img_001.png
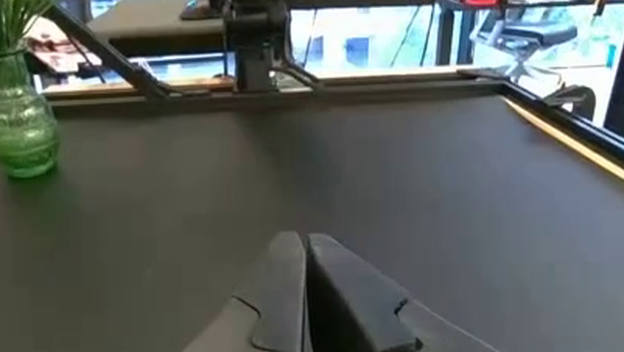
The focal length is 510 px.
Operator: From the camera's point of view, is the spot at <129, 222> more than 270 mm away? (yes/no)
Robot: Yes.
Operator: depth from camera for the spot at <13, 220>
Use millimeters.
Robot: Estimated at 442 mm.
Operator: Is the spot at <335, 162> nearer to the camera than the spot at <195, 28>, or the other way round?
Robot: The spot at <335, 162> is nearer.
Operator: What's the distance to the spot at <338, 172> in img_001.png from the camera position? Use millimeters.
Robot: Approximately 538 mm.
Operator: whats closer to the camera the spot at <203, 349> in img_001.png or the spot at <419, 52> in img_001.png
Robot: It's the spot at <203, 349> in img_001.png.
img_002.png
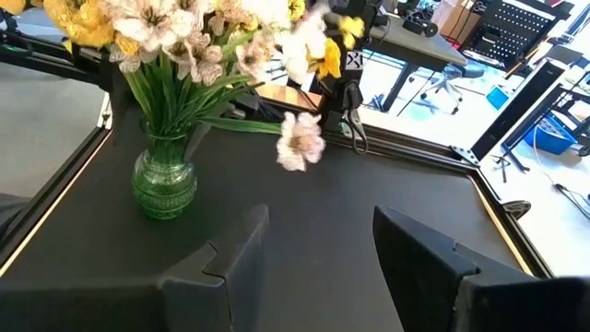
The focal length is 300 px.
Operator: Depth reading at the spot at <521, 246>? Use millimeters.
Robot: Estimated at 548 mm.
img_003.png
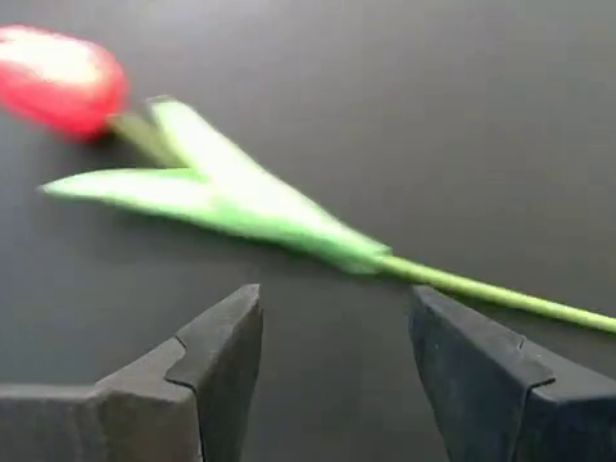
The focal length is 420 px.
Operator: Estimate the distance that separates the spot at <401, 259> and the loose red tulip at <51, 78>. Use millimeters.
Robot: Best guess: 132 mm.
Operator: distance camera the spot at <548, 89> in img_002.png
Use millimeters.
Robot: Roughly 2034 mm from the viewpoint.
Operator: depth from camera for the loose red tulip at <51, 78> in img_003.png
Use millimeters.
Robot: 133 mm, roughly.
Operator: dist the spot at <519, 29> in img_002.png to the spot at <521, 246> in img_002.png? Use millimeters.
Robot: Around 2063 mm.
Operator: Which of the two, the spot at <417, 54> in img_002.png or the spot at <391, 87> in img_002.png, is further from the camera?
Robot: The more distant is the spot at <391, 87> in img_002.png.
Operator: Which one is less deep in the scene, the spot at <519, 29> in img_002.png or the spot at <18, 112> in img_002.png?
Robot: Closer: the spot at <18, 112> in img_002.png
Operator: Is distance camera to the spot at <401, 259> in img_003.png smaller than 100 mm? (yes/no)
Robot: No.
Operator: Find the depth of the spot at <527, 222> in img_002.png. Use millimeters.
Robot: Close to 2251 mm.
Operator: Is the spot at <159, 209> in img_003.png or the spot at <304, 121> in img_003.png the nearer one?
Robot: The spot at <159, 209> in img_003.png sits closer.
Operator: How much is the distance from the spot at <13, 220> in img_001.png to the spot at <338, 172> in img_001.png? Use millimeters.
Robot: My estimate is 320 mm.
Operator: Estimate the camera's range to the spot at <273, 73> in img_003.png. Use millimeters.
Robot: It's about 174 mm away.
